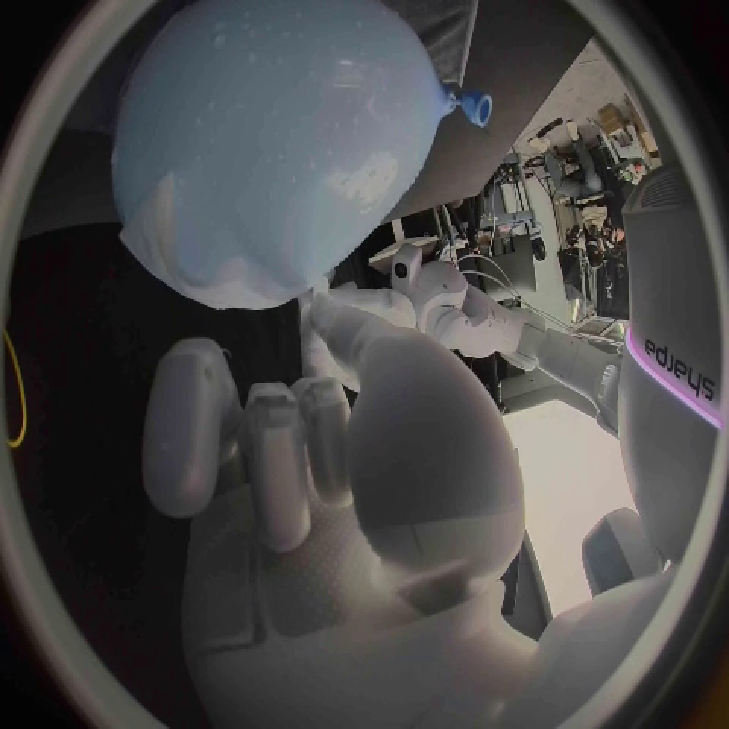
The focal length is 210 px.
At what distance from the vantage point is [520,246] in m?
1.077

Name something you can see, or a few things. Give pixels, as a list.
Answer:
- thin wet sheet mask (190, 257)
- balloon (260, 137)
